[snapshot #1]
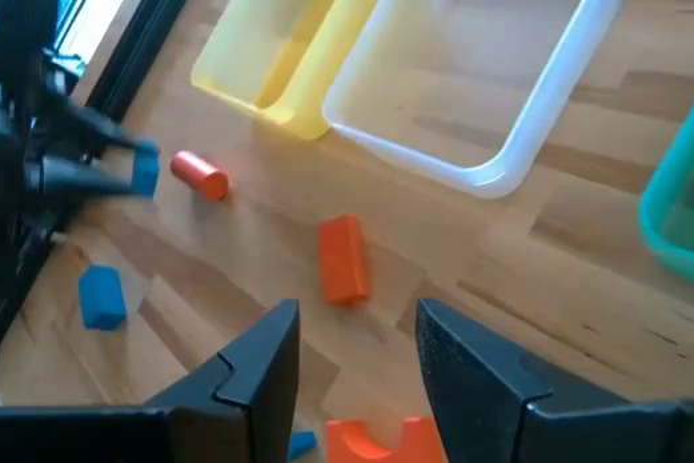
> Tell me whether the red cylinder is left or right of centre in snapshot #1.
left
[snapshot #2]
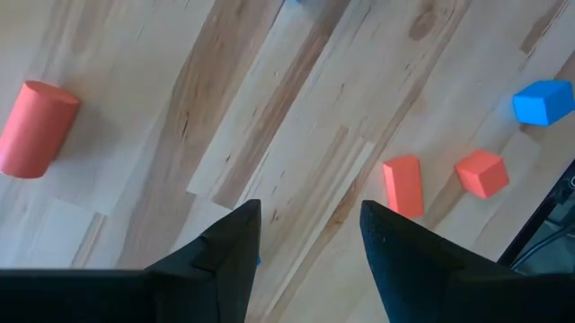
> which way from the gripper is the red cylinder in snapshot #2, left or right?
left
